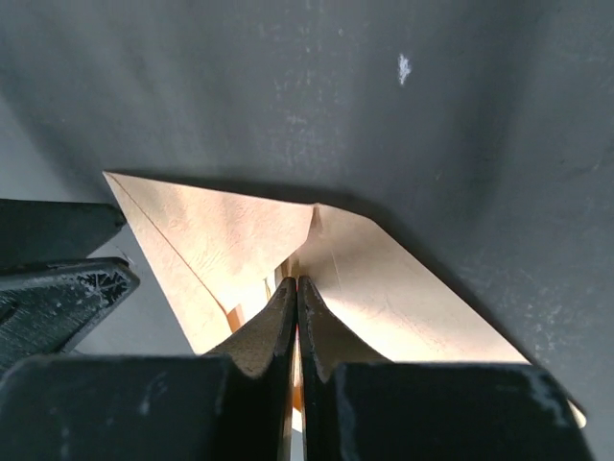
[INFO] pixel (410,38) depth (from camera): 3 inches
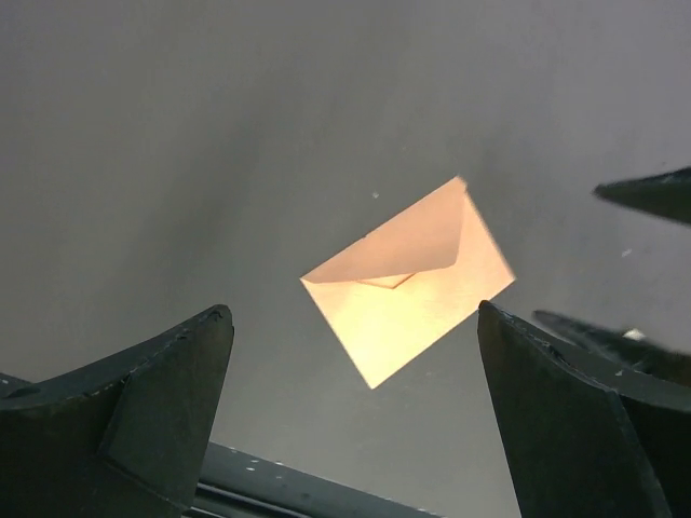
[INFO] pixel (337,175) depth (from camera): 13 inches
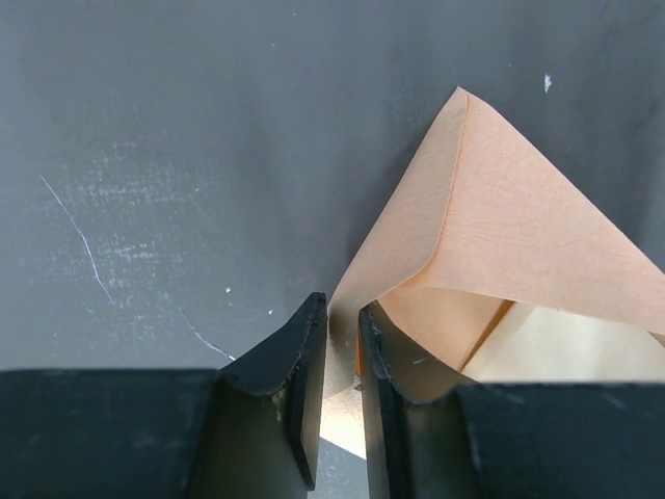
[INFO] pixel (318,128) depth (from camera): 6 inches
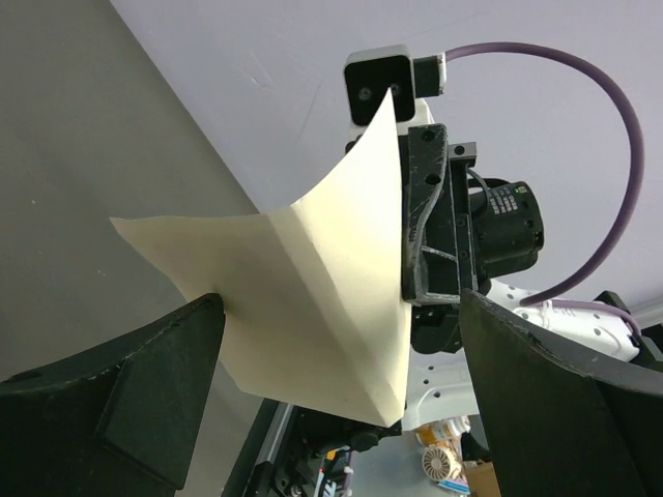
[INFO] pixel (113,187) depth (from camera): 18 inches
